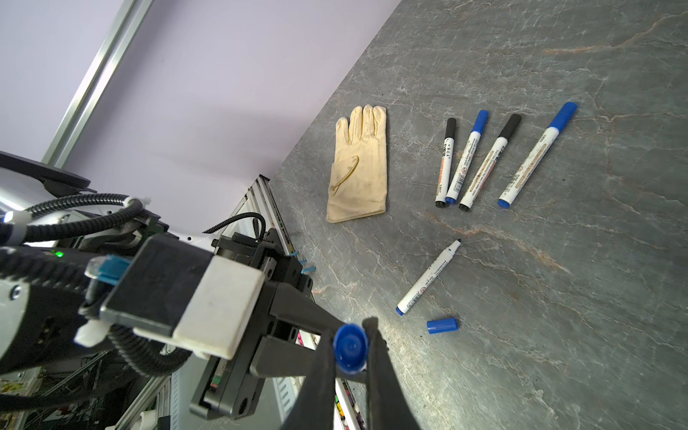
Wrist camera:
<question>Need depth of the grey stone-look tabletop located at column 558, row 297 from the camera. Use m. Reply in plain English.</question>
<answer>The distance between the lens and the grey stone-look tabletop located at column 558, row 297 is 0.243 metres.</answer>
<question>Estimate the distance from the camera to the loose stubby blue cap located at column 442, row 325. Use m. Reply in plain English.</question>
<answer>Measured from the camera, the loose stubby blue cap located at column 442, row 325 is 0.288 metres away.</answer>
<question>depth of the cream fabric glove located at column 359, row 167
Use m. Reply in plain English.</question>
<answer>From the viewpoint of this photo, the cream fabric glove located at column 359, row 167 is 0.476 metres away.</answer>
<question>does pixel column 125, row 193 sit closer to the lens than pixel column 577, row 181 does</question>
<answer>nope</answer>
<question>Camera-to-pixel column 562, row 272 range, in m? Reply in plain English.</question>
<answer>Pixel column 562, row 272 lies at roughly 0.247 metres from the camera.</answer>
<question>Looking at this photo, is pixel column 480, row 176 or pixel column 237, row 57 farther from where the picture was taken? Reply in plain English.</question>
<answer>Comparing pixel column 237, row 57 and pixel column 480, row 176, the more distant object is pixel column 237, row 57.</answer>
